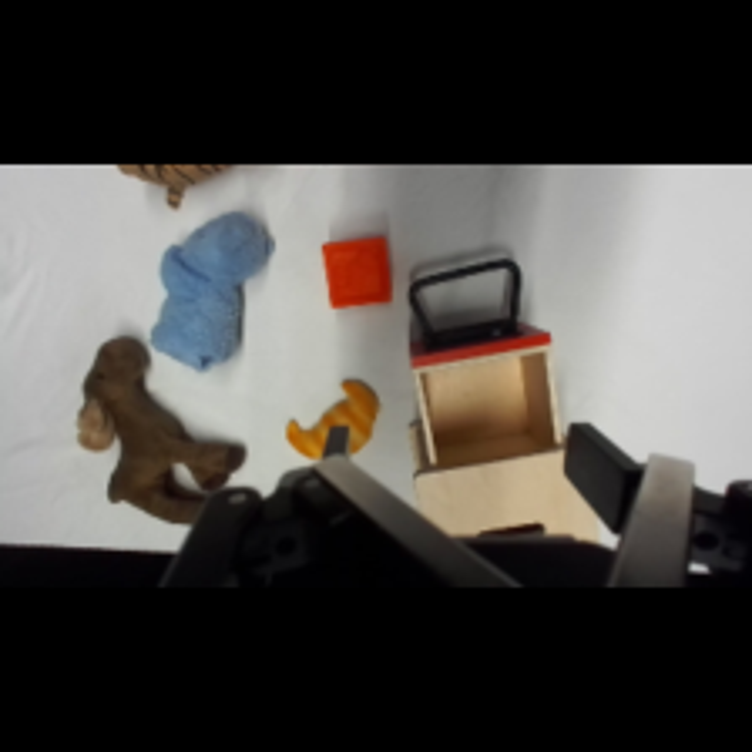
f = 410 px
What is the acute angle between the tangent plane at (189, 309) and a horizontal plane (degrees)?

22

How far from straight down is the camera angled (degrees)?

18

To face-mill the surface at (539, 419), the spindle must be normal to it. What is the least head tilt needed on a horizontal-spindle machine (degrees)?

1

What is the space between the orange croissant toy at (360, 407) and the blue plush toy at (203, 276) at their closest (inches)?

4.1

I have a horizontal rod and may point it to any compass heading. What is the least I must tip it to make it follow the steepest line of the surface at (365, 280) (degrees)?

3

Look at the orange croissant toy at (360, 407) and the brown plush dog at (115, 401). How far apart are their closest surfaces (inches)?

2.4

